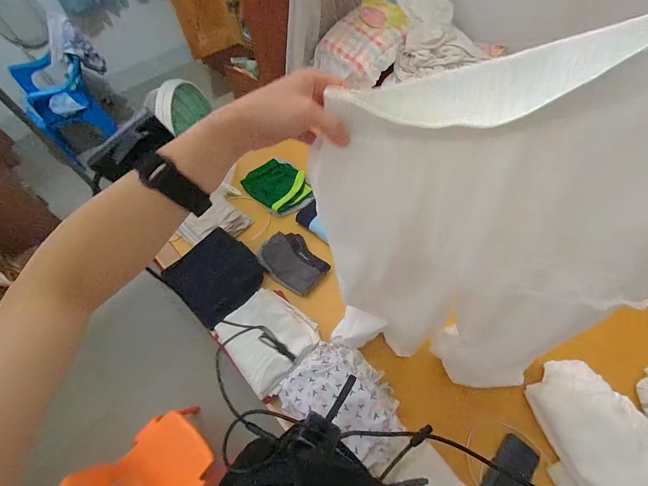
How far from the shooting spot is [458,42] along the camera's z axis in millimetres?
1387

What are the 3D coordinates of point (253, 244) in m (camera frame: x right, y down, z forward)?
(-0.241, 0.004, 1.052)

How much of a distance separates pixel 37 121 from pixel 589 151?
2.490 m

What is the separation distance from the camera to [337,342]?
0.847 meters

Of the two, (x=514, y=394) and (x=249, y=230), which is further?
(x=249, y=230)

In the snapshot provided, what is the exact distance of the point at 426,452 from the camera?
2.202ft

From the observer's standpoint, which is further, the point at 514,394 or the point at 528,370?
the point at 528,370

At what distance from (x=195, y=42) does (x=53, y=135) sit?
1079mm

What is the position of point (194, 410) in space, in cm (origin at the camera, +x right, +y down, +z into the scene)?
(-51.4, 66.5, 121.7)

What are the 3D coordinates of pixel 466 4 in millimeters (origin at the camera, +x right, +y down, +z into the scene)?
(623, -1042, 1338)

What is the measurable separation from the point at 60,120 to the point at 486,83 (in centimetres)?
246.7

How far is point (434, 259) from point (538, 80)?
0.223 m

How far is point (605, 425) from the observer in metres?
0.645

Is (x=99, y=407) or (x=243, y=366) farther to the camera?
(x=99, y=407)

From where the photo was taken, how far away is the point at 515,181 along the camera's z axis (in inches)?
11.09

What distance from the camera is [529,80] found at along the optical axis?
0.232m

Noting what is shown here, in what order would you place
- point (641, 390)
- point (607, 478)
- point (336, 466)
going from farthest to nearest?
point (641, 390) > point (607, 478) > point (336, 466)

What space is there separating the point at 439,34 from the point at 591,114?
150.8 cm

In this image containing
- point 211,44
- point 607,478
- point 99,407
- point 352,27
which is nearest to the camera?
point 607,478

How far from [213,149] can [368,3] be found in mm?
1589

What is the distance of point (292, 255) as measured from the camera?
1.027 m

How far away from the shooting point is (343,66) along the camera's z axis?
4.614ft

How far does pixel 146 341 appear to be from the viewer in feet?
3.468
